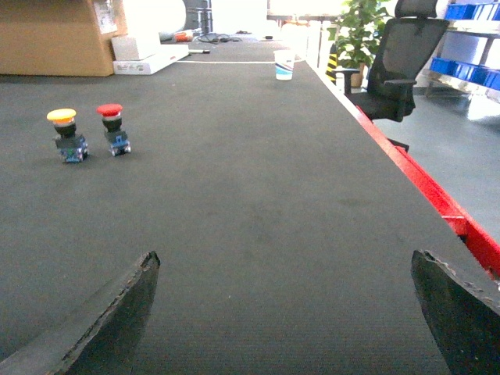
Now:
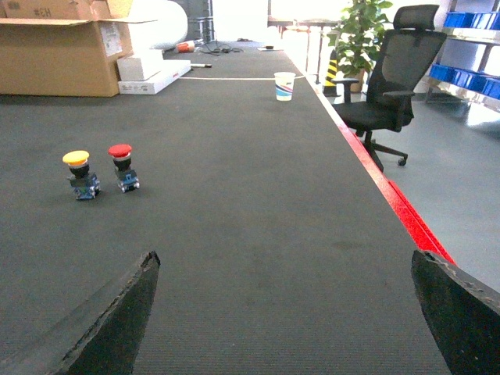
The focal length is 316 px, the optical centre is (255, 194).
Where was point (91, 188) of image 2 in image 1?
[79, 150]
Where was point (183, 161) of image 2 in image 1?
[178, 130]
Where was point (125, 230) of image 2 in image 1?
[113, 189]
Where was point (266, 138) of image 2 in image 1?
[265, 111]
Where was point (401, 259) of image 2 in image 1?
[414, 216]
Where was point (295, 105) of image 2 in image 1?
[296, 83]
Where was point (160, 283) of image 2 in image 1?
[149, 237]
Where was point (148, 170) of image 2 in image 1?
[140, 137]
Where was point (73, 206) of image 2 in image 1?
[58, 168]
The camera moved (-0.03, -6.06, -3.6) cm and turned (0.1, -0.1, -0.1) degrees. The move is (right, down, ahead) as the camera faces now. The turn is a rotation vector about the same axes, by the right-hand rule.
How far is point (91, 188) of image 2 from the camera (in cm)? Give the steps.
Match in image 1: (79, 150)
Lens distortion: small
Without the rotation = (79, 150) rotated by (-0.1, 0.1, 0.1) degrees = (80, 150)
Disparity in y = 150 - 188 = -38 px
Pixels from centre = 150 - 194 = -44 px
Depth = (focal length * move down - pixels from centre * move ahead) / disparity = (316 * (-6.06) - (-44) * (-3.6)) / (-38) = (-1914.96 - 158.4) / (-38) = -2073.36 / (-38) = 54.6 cm
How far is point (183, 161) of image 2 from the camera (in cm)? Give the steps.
Match in image 1: (178, 130)
Lens distortion: small
Without the rotation = (178, 130) rotated by (-0.1, 0.1, 0.1) degrees = (179, 130)
Disparity in y = 130 - 161 = -31 px
Pixels from centre = 130 - 194 = -64 px
Depth = (focal length * move down - pixels from centre * move ahead) / disparity = (316 * (-6.06) - (-64) * (-3.6)) / (-31) = (-1914.96 - 230.4) / (-31) = -2145.36 / (-31) = 69.2 cm
